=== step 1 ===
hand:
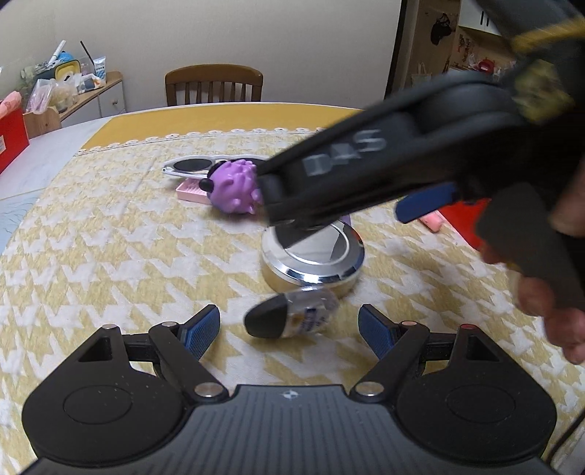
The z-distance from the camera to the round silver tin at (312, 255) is nineteen centimetres.
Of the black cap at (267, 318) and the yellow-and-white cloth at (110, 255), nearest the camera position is the black cap.
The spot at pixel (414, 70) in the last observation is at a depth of two hundred forty-one centimetres.
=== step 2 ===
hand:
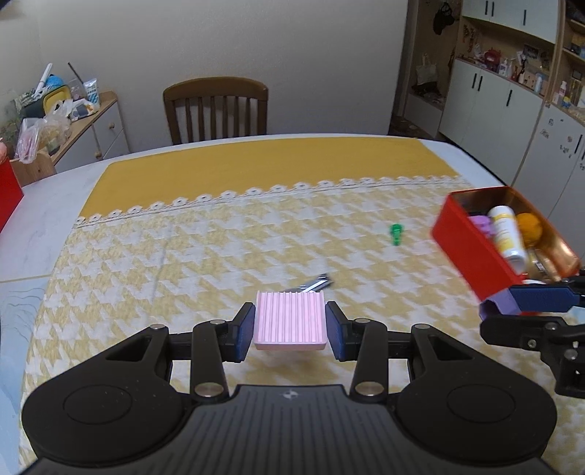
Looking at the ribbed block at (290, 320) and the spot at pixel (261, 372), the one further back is the spot at pixel (261, 372).
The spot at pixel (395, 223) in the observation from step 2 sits thirty-five centimetres from the camera.
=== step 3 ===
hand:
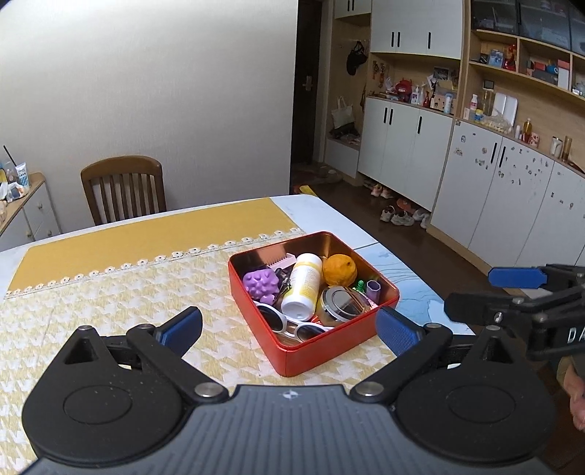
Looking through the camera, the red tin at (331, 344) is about thirty centimetres away.
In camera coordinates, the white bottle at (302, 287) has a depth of thirty-six centimetres.
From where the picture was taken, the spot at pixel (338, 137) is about two hundred ninety-nine centimetres away.
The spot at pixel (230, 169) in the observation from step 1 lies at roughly twenty-two centimetres from the camera.
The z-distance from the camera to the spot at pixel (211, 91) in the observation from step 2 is ninety-one centimetres.
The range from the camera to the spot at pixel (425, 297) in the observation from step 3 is forty-three centimetres.
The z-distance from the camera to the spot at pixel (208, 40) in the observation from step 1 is eighty-nine centimetres.
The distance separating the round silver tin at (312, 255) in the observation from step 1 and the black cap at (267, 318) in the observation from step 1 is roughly seven centimetres.
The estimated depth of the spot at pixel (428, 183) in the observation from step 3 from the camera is one hundred ninety-eight centimetres.
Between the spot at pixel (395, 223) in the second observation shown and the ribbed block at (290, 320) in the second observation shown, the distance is twenty-five centimetres.
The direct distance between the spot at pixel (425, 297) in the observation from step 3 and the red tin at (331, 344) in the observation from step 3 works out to twenty-two centimetres.
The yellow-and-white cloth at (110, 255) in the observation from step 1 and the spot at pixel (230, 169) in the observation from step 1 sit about thirteen centimetres from each other.
